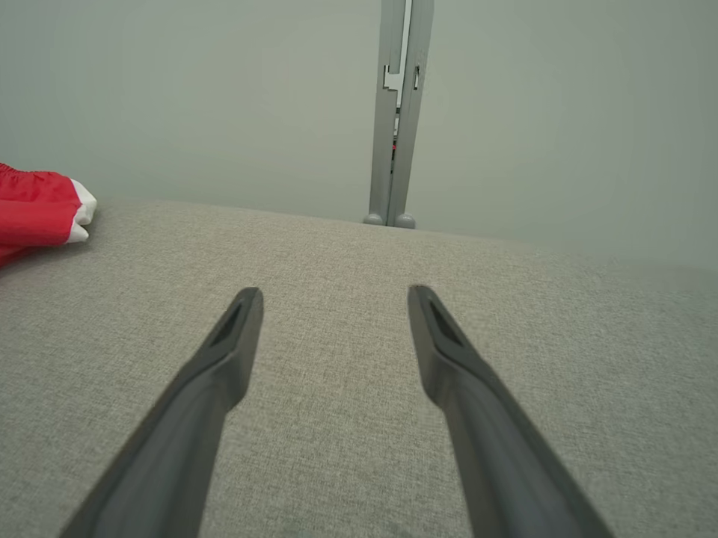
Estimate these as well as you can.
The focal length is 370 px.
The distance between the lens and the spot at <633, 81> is 51.0 cm.
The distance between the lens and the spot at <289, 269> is 29.4 cm.
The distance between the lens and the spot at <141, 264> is 28.8 cm.
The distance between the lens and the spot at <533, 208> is 62.8 cm.
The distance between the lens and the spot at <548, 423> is 20.1 cm.
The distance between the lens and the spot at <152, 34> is 51.9 cm.
